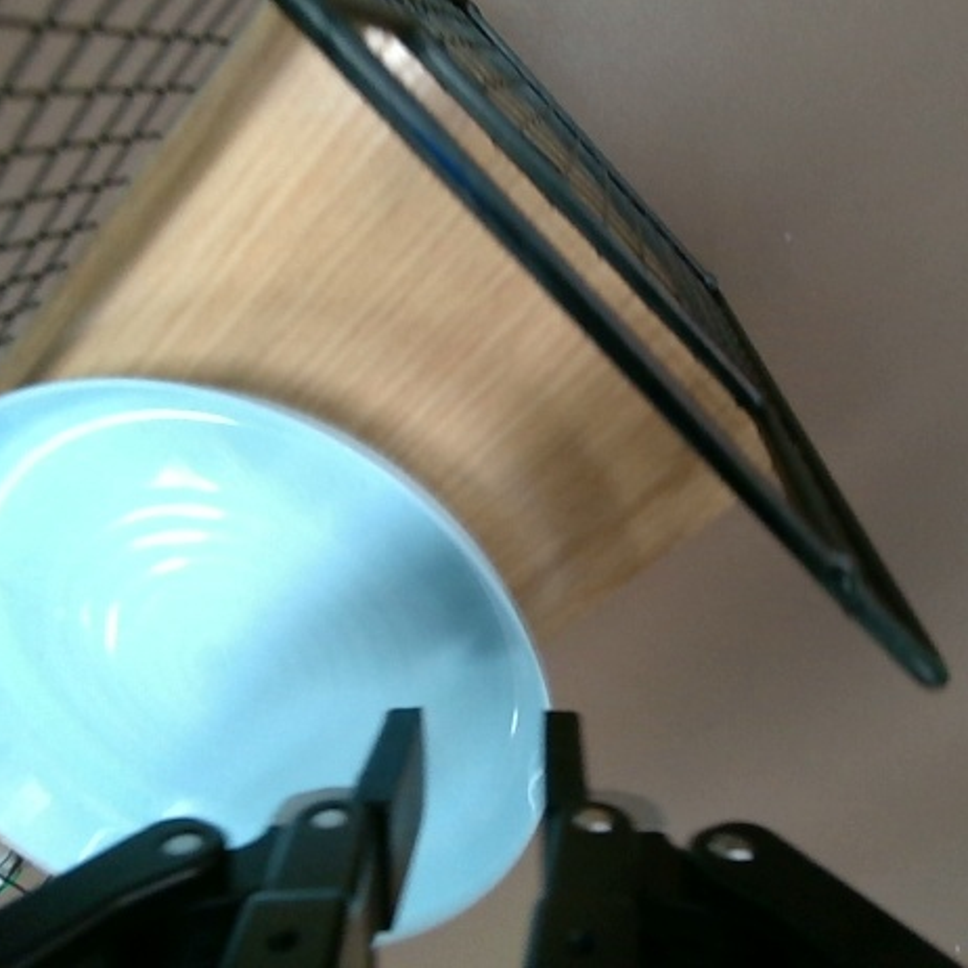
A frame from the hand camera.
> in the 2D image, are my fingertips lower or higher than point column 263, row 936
In the 2D image, the fingertips appear higher than point column 263, row 936.
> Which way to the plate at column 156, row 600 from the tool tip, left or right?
Left, judging by the image.
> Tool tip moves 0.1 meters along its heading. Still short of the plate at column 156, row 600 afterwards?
No.
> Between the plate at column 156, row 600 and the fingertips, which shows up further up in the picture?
The plate at column 156, row 600 is further up in the picture.
